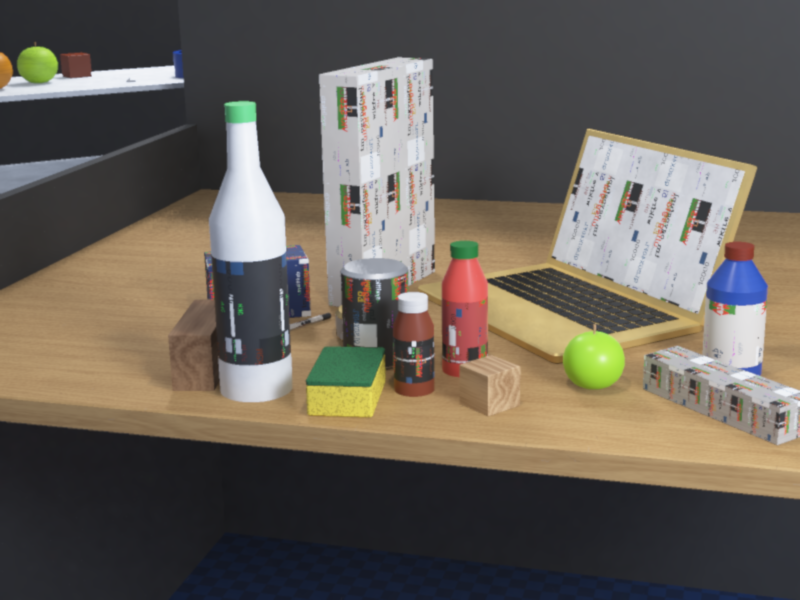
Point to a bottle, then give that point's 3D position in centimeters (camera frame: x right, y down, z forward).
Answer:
(736, 310), at (34.8, 1.1, 125.8)

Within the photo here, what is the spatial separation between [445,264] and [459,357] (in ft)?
1.48

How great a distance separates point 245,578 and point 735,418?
135.9cm

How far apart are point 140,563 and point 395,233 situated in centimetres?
88.2

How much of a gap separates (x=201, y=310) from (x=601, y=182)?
0.58 metres

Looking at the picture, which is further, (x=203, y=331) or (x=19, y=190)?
(x=19, y=190)

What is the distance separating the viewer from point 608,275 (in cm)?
157.6

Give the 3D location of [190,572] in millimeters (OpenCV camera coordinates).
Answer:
(-400, 521, 2322)

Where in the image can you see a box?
(724, 393)

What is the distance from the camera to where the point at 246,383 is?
1.25 m

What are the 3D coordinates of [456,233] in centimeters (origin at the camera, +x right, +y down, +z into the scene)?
(8.9, -10.4, 190.7)

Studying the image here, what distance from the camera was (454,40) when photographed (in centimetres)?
205.7

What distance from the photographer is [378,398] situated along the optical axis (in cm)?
124.5

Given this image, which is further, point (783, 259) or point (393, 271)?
point (783, 259)

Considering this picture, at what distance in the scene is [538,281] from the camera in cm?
160.0

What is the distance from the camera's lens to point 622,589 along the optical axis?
2235 millimetres

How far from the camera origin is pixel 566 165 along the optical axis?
2069 millimetres

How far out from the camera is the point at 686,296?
145.2 cm

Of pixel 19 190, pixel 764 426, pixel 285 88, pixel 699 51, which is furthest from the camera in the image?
pixel 285 88
